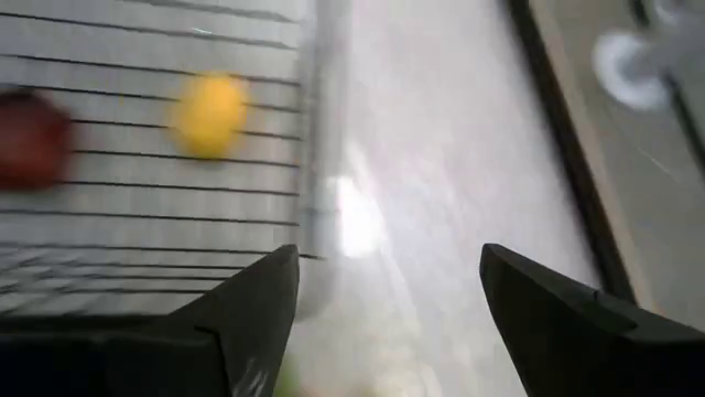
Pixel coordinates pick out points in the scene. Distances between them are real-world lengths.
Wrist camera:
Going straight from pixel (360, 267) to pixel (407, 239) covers 5cm.
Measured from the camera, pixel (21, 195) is 27cm away.
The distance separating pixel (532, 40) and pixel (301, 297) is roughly 34cm.
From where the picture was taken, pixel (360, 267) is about 30cm away.
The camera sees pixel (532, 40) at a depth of 36cm.
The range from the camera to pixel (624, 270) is 33cm.
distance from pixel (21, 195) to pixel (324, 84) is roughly 26cm
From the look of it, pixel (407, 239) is 31cm from the camera.
